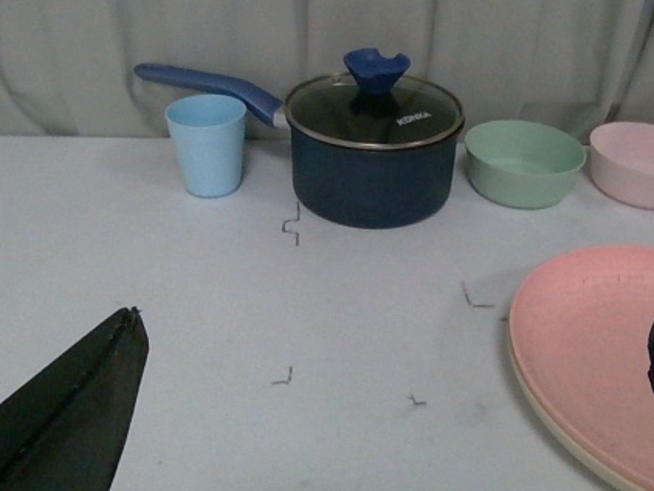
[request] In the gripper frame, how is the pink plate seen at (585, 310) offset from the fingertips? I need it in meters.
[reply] right 0.183, down 0.242, forward 0.273
